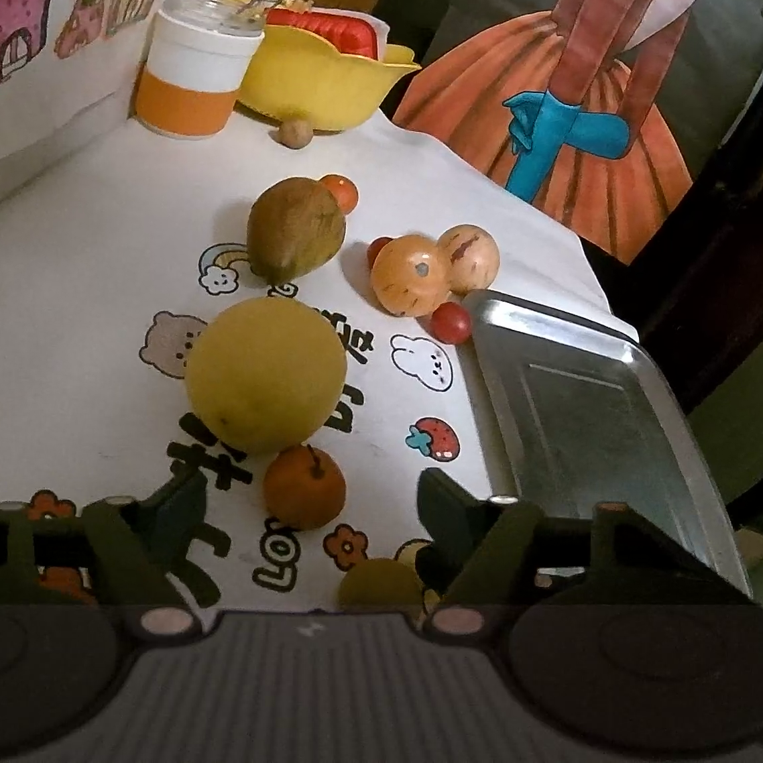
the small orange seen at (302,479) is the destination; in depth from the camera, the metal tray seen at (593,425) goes closer
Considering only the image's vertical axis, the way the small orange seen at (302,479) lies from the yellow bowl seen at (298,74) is down.
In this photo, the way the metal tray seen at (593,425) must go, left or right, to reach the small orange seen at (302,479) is left.
